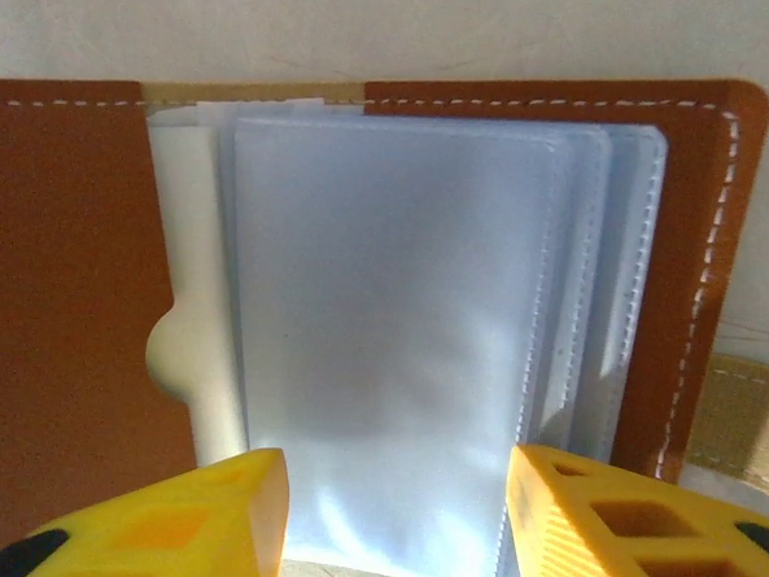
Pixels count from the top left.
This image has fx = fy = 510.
Is the pale sheet located at (188, 346) less than 4 centimetres from the gripper's fingertips? Write 1 for yes and 0 for no.
=> 0
